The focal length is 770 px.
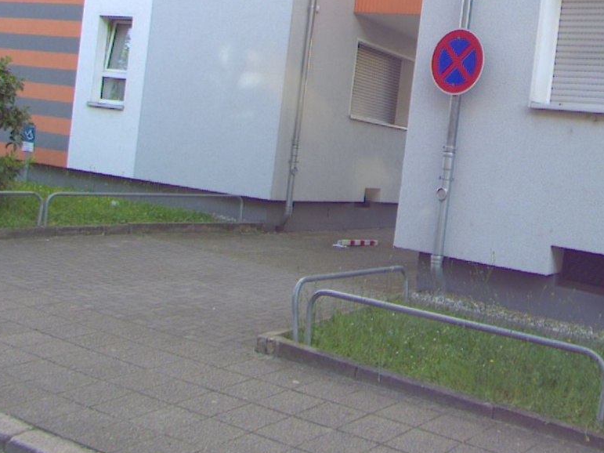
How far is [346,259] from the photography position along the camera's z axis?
10.4 metres

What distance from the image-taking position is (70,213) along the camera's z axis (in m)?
10.9

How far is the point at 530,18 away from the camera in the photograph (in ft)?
21.7

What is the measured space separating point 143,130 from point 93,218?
10.8 ft

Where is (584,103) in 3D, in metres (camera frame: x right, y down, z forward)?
(2.51, -1.06, 6.55)

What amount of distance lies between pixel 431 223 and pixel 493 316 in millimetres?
1115

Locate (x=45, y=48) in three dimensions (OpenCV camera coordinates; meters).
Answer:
(-4.53, -3.14, 15.21)

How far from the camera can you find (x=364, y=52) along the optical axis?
46.7 ft

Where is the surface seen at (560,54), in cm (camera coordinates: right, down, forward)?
(235, -152, 672)

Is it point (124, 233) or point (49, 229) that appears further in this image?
point (124, 233)

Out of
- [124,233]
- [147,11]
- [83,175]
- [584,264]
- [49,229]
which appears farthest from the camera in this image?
[83,175]

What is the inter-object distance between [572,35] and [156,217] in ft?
22.0

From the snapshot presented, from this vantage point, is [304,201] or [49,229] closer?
[49,229]

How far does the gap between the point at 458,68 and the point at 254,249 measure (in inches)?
178

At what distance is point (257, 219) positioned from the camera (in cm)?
1257

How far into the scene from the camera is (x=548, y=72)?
671 cm

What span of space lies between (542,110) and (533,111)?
9 cm

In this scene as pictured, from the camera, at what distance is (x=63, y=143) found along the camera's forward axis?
49.1 ft

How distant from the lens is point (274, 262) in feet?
31.6

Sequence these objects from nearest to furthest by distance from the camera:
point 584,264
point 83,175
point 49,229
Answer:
1. point 584,264
2. point 49,229
3. point 83,175

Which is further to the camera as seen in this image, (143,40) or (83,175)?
(83,175)

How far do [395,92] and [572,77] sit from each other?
8750mm

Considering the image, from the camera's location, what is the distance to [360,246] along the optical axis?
1191 cm
